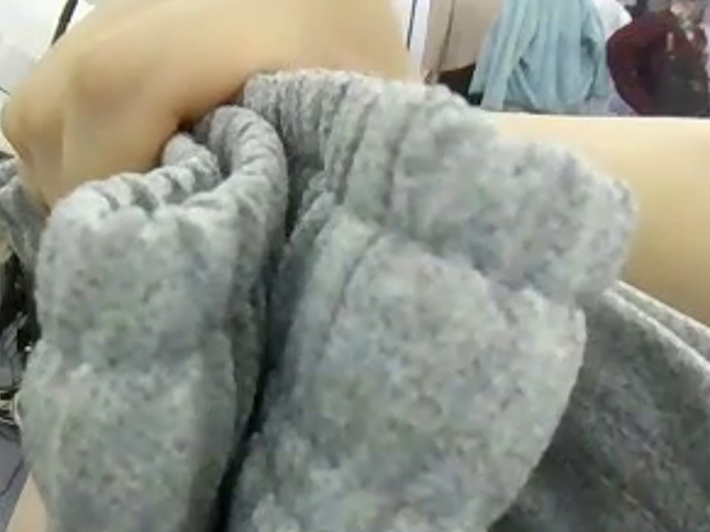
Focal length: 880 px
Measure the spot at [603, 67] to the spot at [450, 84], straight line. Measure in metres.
roughly 0.746 metres

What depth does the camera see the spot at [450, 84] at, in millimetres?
4165 millimetres.

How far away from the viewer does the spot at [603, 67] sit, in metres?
I'd estimate 3.831 metres.

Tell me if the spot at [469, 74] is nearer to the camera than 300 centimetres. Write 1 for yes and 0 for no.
0

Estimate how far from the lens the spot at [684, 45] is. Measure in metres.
Estimated at 3.550 metres.

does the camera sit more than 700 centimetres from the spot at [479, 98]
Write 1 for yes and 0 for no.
0

